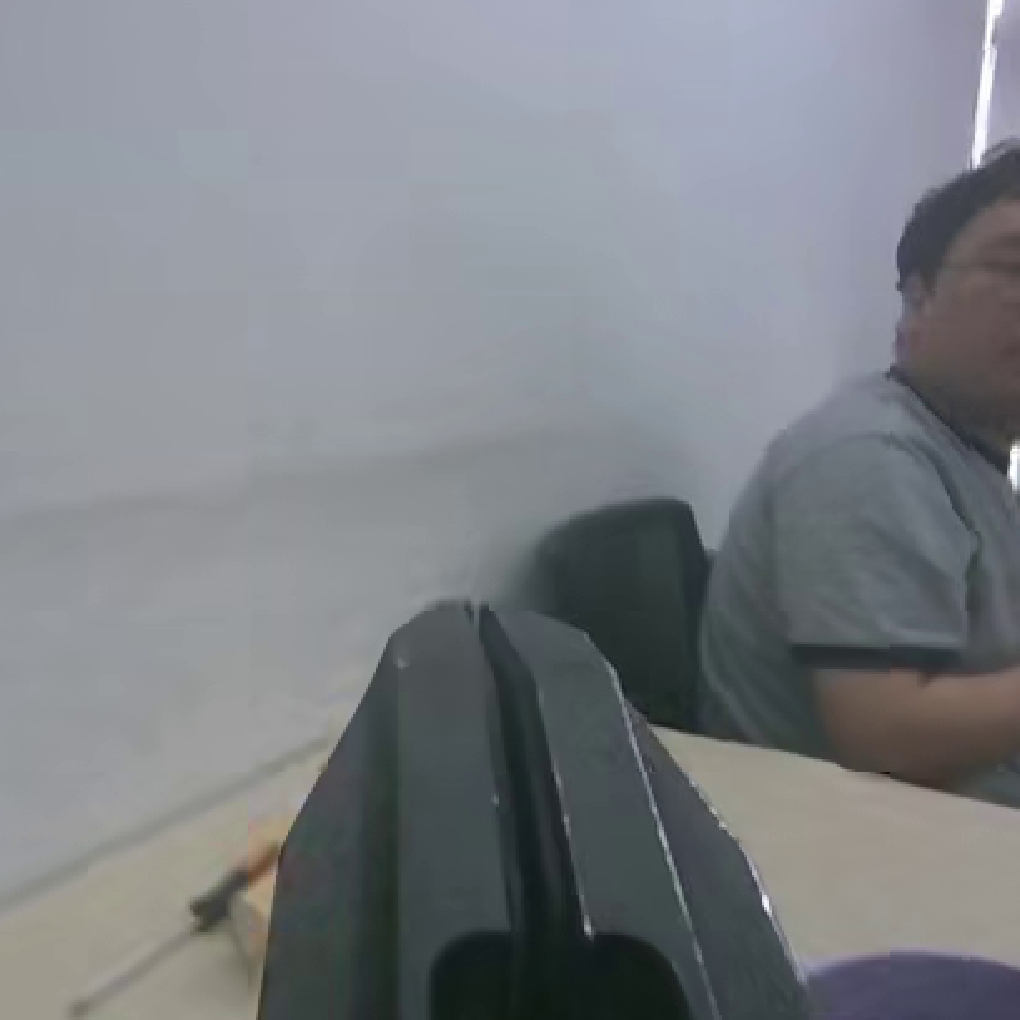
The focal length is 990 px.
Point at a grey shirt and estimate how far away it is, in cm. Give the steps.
Location: (878, 547)
Endpoints: (702, 641), (1008, 486)
Size in the image = √((1008 - 702)² + (641 - 486)²) = 343 px
Actual size ≈ 32.0 cm
Depth = focal length × actual size / size in the image = 990 × 32.0 / 343 = 92.4 cm
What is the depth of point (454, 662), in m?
0.082
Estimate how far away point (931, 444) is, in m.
0.890
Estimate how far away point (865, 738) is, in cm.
85.4
